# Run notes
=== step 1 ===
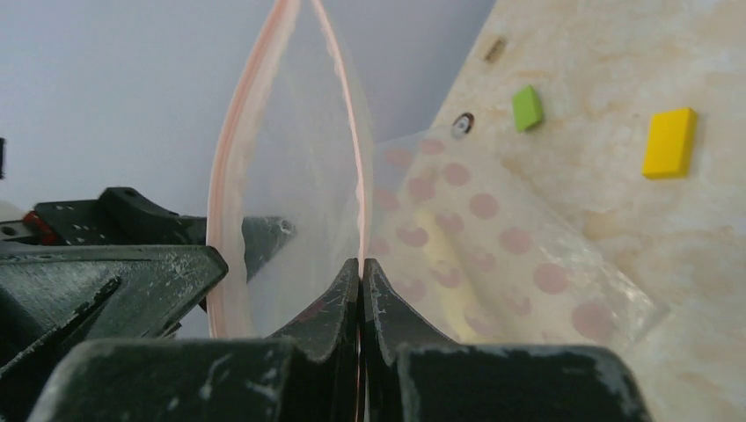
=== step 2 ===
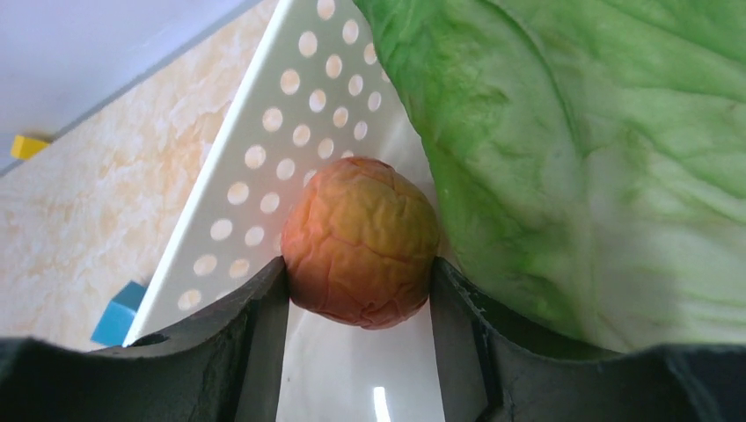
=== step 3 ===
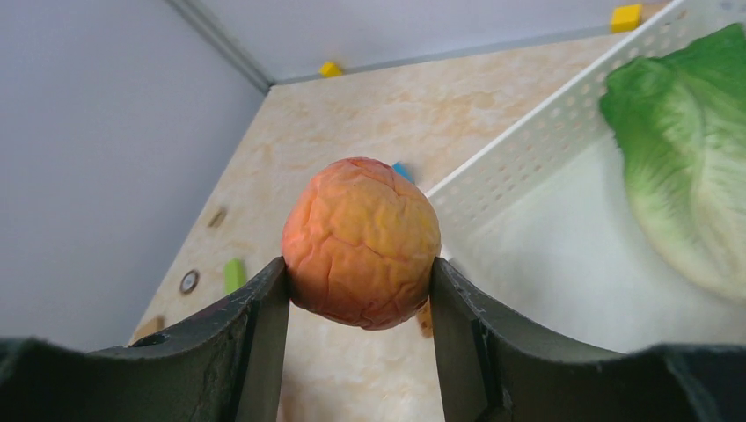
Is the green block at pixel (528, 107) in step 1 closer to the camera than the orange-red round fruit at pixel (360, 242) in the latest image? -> no
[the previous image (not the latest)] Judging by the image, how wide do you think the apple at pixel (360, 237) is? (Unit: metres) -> ~0.056 meters
